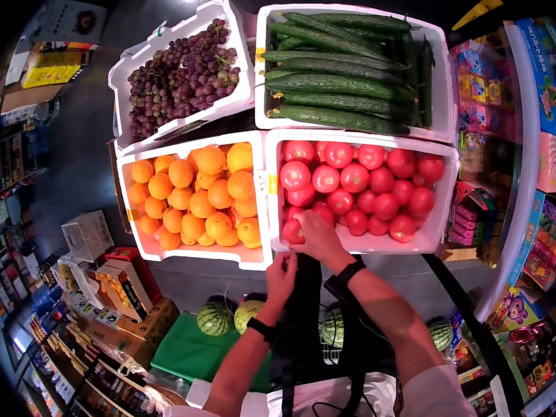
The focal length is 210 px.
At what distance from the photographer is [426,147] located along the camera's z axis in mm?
378

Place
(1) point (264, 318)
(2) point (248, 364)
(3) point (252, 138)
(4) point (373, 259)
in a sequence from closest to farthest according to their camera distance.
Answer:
(2) point (248, 364), (1) point (264, 318), (3) point (252, 138), (4) point (373, 259)

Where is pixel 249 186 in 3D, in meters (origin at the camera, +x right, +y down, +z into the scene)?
(-0.067, -0.050, 0.492)

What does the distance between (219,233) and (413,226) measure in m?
0.518

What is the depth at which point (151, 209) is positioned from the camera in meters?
0.605

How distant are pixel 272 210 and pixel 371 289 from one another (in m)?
0.279

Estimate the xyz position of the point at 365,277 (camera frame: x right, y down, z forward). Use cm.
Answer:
(15.9, 12.5, 35.1)

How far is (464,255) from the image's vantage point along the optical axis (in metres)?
0.478

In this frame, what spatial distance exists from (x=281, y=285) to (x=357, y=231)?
249 millimetres

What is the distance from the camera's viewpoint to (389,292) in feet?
1.050

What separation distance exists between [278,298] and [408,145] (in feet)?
1.427

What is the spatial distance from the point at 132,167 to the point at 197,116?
10.09 inches

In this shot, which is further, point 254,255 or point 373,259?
point 373,259

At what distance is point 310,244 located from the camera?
1.478ft

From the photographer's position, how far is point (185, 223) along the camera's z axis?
60.0cm

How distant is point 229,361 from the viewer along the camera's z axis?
31.9cm

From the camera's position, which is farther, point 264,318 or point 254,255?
point 254,255

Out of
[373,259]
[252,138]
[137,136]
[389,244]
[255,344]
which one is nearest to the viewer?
[255,344]

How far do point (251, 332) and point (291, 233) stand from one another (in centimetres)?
24.0

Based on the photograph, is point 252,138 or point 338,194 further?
point 338,194

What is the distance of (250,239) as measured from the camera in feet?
1.842

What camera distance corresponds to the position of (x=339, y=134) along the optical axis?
0.426 meters

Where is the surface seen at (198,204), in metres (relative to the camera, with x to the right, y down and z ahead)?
(-0.219, -0.012, 0.558)
